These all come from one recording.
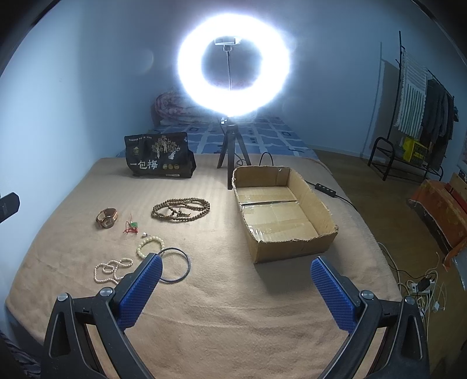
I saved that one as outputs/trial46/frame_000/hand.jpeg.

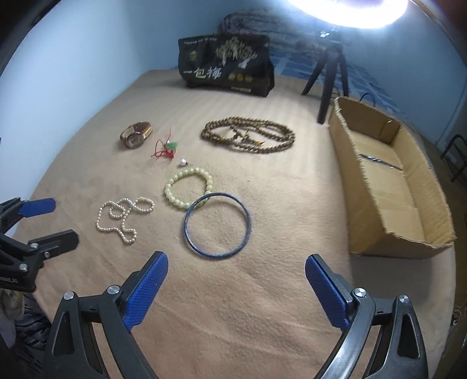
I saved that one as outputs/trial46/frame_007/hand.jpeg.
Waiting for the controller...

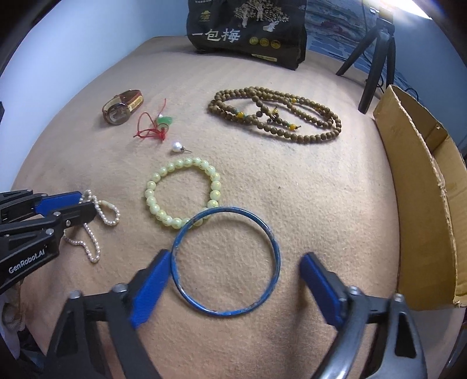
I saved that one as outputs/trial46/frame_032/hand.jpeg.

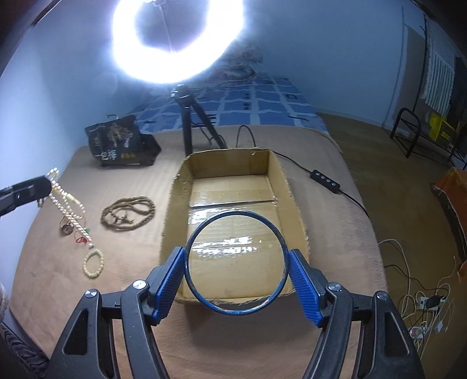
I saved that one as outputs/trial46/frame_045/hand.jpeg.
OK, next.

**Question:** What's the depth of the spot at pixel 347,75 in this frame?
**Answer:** ~1.083 meters

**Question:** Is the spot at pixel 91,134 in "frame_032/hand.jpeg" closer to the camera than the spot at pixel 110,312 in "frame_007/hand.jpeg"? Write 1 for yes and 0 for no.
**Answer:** 0

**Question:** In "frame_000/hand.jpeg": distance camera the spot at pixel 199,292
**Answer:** ~0.266 meters

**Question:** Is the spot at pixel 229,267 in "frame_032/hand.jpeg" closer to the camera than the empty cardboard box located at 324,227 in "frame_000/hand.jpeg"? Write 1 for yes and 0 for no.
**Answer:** 1

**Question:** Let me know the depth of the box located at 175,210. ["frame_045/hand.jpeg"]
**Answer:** ~0.268 meters

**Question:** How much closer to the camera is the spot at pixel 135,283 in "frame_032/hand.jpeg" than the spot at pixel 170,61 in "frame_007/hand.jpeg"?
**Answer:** 0.505 meters

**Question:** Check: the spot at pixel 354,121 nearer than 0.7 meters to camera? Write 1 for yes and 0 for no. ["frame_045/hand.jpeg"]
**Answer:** 0

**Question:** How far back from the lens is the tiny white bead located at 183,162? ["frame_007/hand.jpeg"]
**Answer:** ~0.233 meters

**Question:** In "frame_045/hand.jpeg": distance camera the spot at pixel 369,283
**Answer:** ~0.212 meters

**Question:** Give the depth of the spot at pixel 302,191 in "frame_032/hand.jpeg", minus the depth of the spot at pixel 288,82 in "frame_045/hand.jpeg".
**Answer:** -0.921 meters

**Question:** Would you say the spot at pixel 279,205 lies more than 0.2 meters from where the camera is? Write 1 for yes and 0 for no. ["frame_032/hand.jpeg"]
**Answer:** 0

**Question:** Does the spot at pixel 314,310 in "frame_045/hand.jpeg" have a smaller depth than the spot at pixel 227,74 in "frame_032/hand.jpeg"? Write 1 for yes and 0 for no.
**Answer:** 1

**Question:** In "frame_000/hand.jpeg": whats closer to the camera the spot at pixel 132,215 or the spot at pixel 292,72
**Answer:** The spot at pixel 132,215

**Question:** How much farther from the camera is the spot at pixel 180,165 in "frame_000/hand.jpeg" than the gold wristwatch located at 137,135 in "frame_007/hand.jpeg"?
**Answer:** 0.263 meters

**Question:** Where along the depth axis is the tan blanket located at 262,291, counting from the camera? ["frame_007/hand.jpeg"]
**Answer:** ~0.152 meters

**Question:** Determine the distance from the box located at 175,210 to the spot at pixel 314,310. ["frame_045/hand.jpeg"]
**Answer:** ~0.243 meters

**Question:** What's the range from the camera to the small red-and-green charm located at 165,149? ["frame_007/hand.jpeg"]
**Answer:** ~0.258 meters

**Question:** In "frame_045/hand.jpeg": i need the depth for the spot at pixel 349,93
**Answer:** ~1.214 meters

